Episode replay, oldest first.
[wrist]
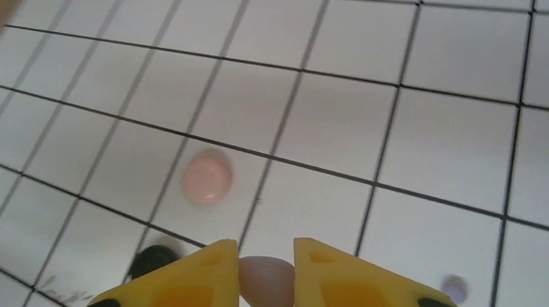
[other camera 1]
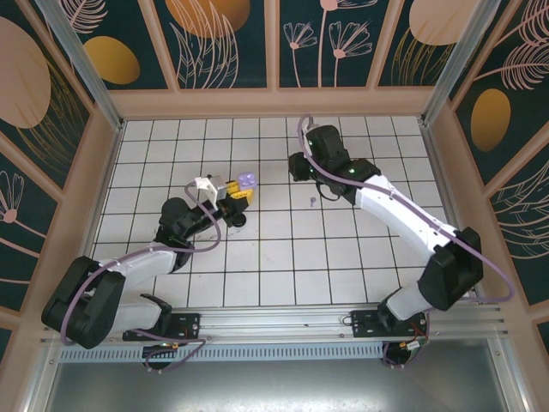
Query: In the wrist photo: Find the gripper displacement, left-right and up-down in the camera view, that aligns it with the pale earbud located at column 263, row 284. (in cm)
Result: 0.1 centimeters left and 0.5 centimeters down to line up with the pale earbud located at column 263, row 284.
